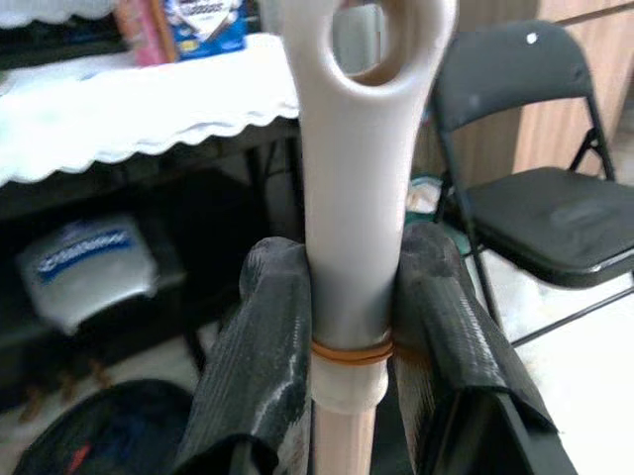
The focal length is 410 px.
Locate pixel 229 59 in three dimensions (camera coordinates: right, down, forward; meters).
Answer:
(-0.151, -0.295, 0.682)

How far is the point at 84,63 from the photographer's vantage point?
744mm

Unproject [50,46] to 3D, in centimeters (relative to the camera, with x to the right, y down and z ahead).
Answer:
(-52.1, -36.5, 78.6)

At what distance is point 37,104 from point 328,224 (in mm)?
644

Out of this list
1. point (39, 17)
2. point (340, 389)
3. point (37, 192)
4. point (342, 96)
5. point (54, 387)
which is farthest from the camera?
point (54, 387)

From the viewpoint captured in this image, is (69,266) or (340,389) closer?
(340,389)

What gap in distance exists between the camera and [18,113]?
1.798ft

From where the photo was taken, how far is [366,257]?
8.0 centimetres

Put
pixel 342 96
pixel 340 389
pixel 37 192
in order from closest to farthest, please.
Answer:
pixel 342 96 → pixel 340 389 → pixel 37 192

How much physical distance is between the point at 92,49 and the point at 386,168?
93.7 centimetres

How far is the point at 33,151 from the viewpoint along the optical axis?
56.3 centimetres

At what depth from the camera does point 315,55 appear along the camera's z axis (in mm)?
61

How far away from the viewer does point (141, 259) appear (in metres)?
0.69

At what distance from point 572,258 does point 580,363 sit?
39.0 cm

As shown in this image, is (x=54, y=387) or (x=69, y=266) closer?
(x=69, y=266)

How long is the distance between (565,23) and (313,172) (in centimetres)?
140.8

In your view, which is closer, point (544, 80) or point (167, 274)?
point (167, 274)

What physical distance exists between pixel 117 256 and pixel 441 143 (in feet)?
2.13

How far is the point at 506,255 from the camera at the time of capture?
78.9 cm

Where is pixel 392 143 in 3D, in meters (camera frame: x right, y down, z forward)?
(0.012, -0.015, 0.068)

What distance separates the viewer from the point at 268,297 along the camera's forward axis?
72 mm

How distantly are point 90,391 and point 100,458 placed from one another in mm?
512

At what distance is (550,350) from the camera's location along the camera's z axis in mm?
995
